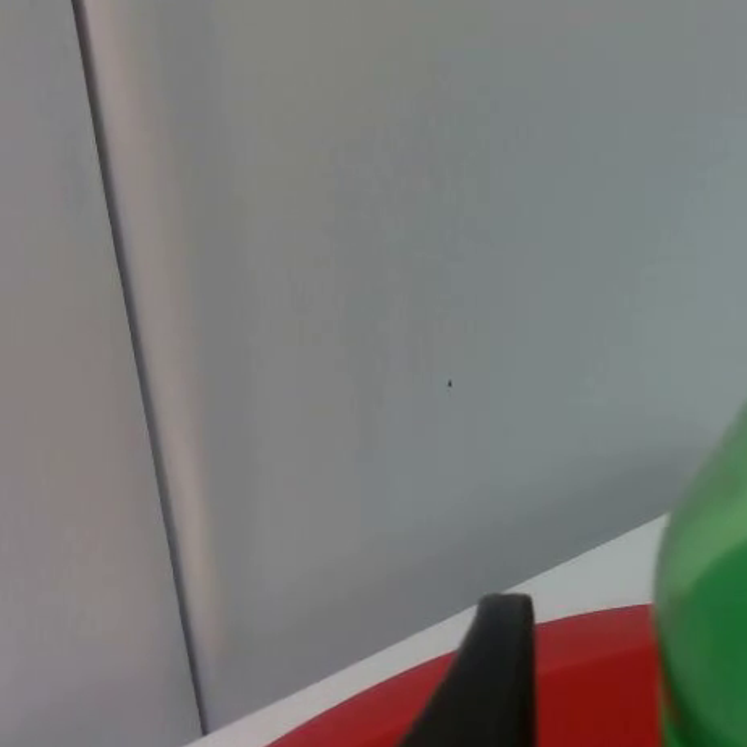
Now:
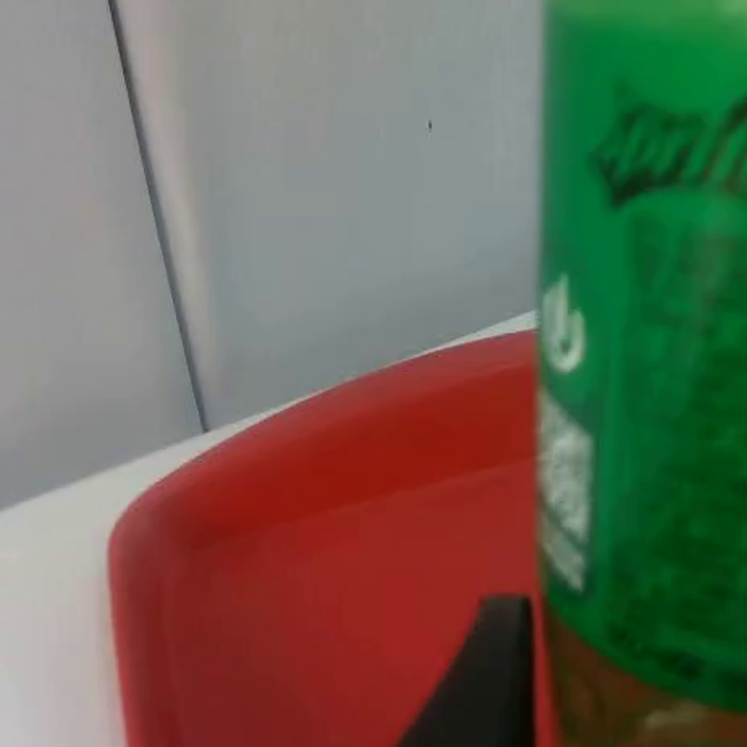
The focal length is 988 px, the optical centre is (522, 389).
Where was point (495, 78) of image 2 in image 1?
[517, 329]
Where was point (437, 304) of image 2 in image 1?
[454, 555]
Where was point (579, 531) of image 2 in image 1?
out of view
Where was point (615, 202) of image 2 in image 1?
out of view
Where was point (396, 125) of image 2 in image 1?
[417, 383]
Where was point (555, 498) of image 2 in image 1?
out of view
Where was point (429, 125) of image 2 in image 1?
[450, 379]
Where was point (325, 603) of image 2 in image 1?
out of view
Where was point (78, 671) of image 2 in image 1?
out of view
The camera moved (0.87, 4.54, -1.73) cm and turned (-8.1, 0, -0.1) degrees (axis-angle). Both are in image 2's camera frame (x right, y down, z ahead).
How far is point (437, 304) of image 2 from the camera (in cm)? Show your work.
Match in image 1: (454, 555)
Lens distortion: small
Without the rotation = (454, 555) rotated by (8.1, 0, 0.1) degrees = (455, 414)
Disparity in y = 414 - 304 = 110 px
Pixels from centre = 414 - 389 = 25 px
Depth = (focal length * move down - pixels from centre * move ahead) / disparity = (988 * 4.54 - 25 * (-1.73)) / 110 = (4485.52 - (-43.25)) / 110 = 4528.77 / 110 = 41.2 cm
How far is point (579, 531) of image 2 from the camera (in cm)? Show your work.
Match in image 1: out of view, so can't triangulate
Depth ~ 10.1 cm
